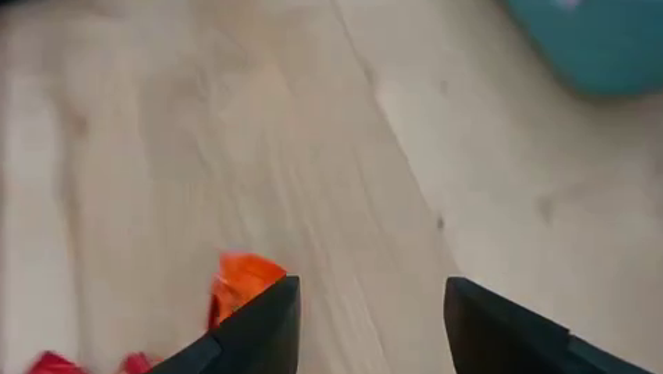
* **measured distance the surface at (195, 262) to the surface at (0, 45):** 263 millimeters.
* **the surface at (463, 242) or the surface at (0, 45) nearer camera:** The surface at (463, 242).
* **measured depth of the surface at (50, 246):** 255 millimeters.
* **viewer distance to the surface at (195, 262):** 235 millimeters.
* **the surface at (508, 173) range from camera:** 231 millimeters.
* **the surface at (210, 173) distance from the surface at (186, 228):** 36 millimeters.
